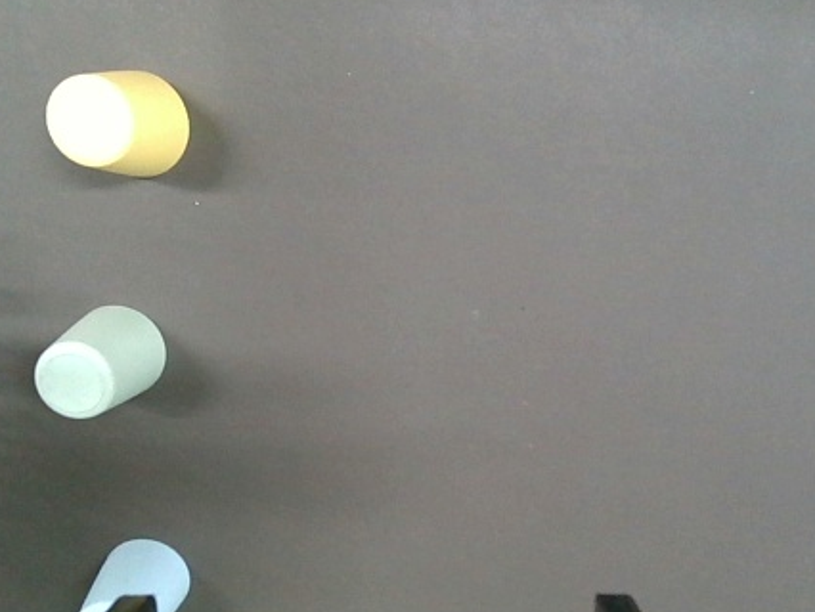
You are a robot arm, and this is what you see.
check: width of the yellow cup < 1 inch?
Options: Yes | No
No
